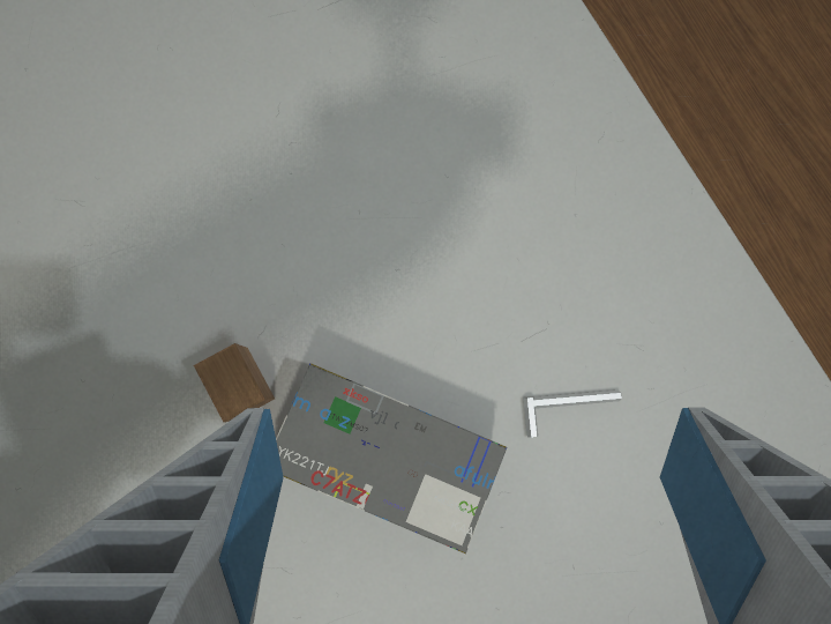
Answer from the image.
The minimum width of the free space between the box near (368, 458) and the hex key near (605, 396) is 1 inch.
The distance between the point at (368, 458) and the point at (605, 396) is 7 inches.
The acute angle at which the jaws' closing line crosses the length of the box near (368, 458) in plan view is 23°.
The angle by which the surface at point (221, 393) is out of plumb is 90°.
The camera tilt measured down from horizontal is 82°.
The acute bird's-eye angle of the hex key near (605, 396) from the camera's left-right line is 5°.
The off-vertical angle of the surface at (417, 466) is 90°.
